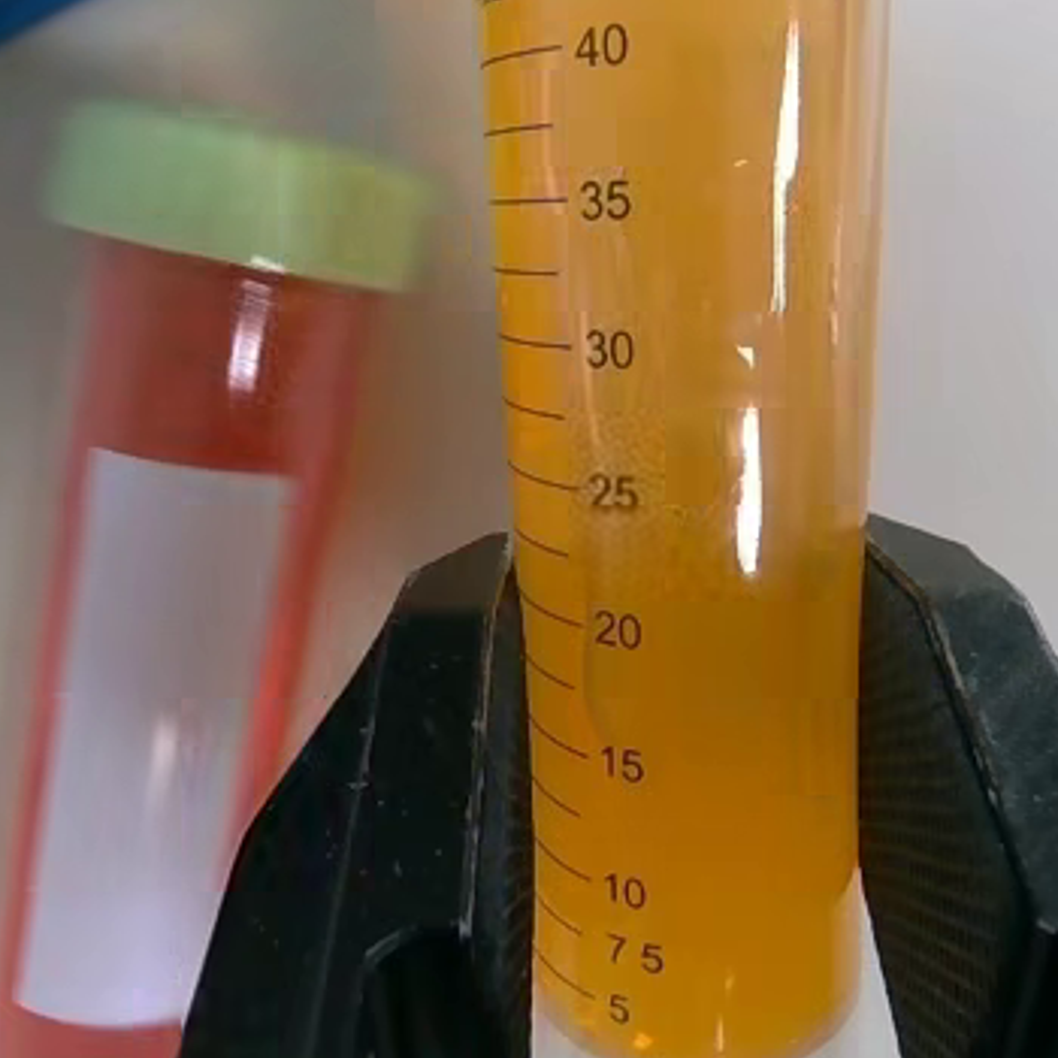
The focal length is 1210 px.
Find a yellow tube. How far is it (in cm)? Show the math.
Location: (687, 427)
Endpoints: (506, 406), (869, 406)
Size in pixels = 869 - 506 = 363 px
True size ≈ 2.6 cm
Depth = focal length × true size / size in pixels = 1210 × 2.6 / 363 = 8.7 cm
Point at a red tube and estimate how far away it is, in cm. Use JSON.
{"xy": [179, 642], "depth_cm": 11.6}
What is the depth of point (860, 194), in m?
0.081
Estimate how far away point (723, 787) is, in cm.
8.4
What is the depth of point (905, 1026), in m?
0.077
